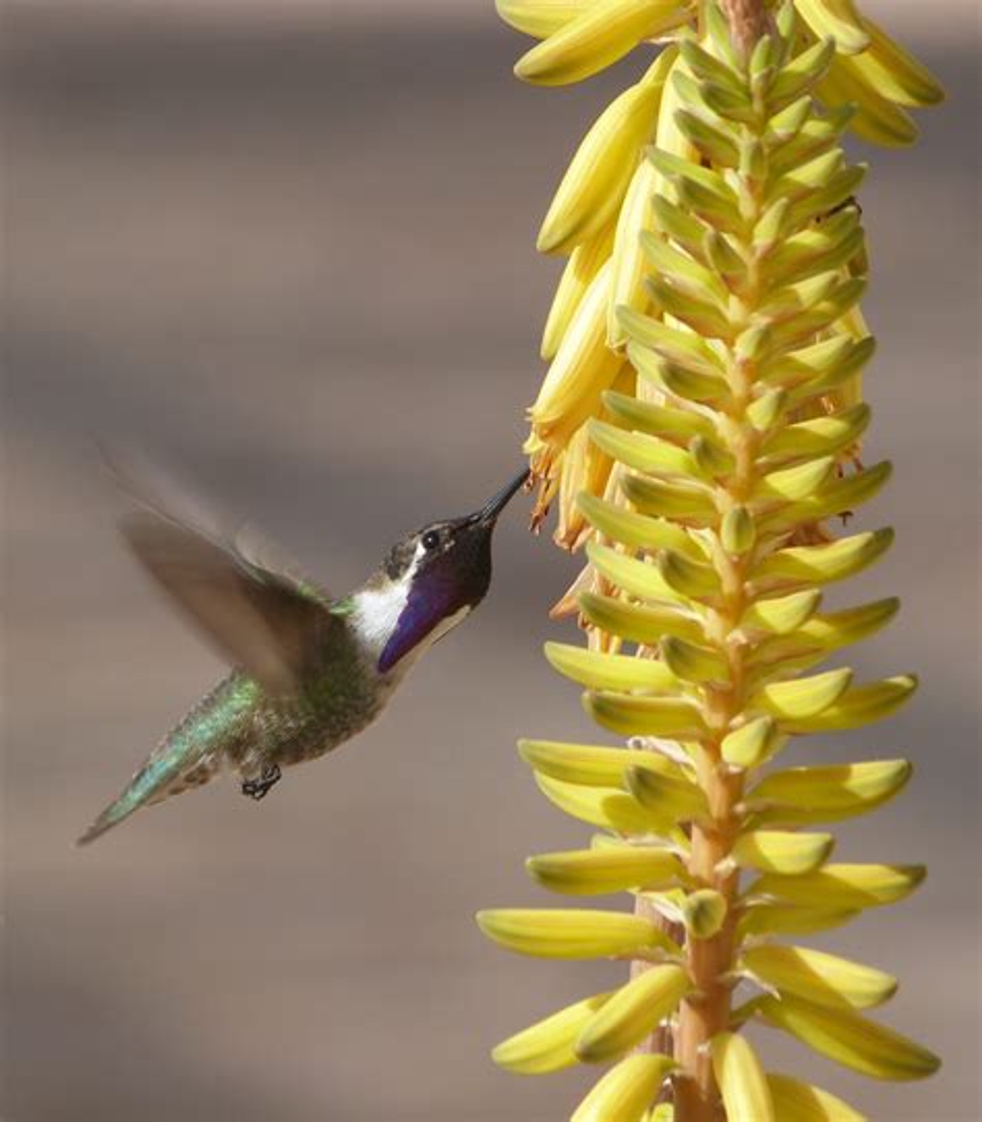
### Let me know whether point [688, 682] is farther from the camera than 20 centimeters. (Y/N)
Y.

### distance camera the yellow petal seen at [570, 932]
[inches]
Approximately 18.3 inches.

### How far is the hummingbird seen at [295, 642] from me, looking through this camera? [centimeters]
Approximately 65.3 centimeters.

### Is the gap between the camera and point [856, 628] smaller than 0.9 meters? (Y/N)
Y.

